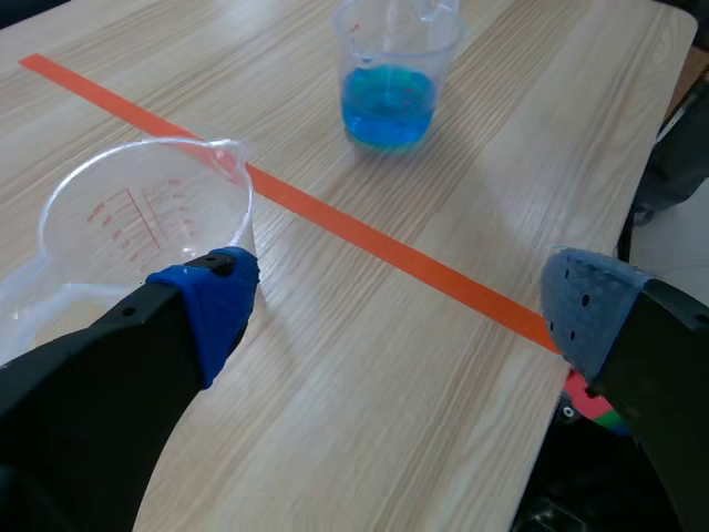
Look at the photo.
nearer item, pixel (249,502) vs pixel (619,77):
Pixel (249,502)
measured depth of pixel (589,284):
10 centimetres
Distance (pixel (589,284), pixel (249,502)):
18 centimetres
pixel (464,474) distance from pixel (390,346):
8 centimetres
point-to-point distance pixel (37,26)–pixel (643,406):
59 centimetres
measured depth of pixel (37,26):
44 centimetres
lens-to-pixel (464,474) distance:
22 centimetres
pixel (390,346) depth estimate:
25 centimetres
